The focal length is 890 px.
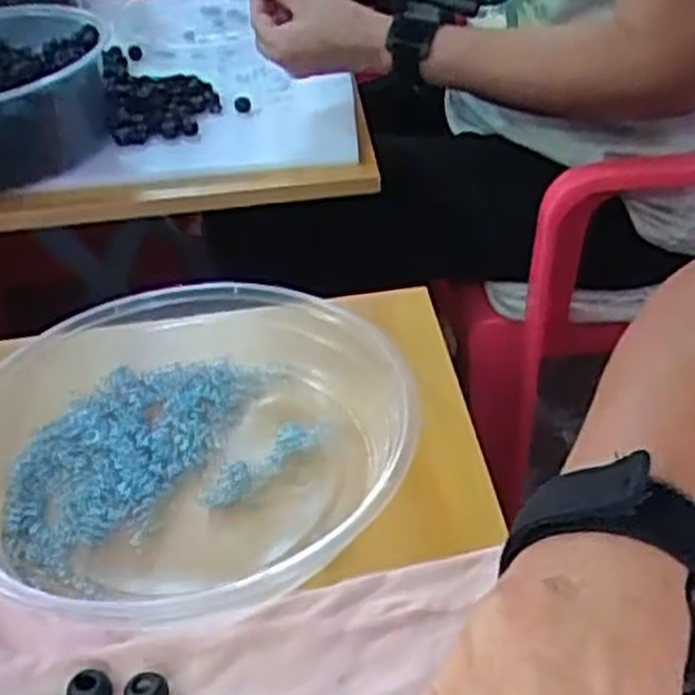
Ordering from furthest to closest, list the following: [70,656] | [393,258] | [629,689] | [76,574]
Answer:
1. [393,258]
2. [76,574]
3. [70,656]
4. [629,689]

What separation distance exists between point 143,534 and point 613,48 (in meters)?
0.506

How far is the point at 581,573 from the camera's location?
210 mm

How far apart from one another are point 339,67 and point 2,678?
56.8 cm

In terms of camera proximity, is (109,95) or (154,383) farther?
(109,95)

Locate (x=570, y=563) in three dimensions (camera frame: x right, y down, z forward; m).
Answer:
(0.054, 0.053, 0.214)

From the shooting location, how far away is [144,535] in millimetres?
382

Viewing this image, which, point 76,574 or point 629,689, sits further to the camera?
point 76,574

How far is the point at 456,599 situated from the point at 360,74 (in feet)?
1.643

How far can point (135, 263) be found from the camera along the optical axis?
3.204ft

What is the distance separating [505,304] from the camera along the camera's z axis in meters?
0.871

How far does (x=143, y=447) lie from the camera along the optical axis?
16.49 inches

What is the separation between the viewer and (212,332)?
46.7 cm

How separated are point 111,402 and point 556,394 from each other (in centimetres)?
79.2

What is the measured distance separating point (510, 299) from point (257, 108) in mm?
303

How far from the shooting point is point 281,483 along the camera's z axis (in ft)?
1.323

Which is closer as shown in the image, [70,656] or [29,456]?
[70,656]

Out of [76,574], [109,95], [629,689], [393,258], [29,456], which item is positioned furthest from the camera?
[393,258]

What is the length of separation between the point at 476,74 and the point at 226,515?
0.459 meters

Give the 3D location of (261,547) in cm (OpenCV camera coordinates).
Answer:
(-3.7, 8.6, 37.9)

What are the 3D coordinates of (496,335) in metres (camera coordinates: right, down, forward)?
(0.146, -0.011, 0.869)

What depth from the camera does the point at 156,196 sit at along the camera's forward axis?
2.476 feet

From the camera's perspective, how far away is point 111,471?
0.408 meters
